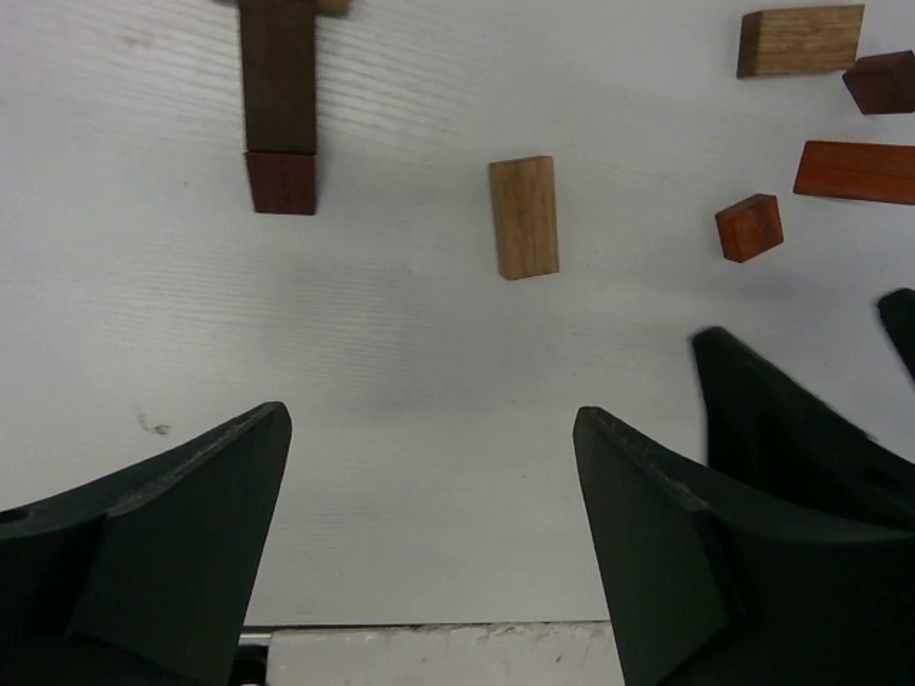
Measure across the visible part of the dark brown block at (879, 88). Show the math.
True span ≈ 3.0 cm
Endpoints: (879, 56), (879, 113)
Span in the image = 113 - 56 = 57 px
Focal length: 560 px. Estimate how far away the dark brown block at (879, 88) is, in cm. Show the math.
Distance = focal length × true span / span in the image = 560 × 3.0 / 57 = 29.5 cm
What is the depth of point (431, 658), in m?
0.392
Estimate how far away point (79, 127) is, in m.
0.241
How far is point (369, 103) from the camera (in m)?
0.261
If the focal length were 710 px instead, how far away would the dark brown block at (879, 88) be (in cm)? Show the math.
Distance = focal length × true span / span in the image = 710 × 3.0 / 57 = 37.4 cm
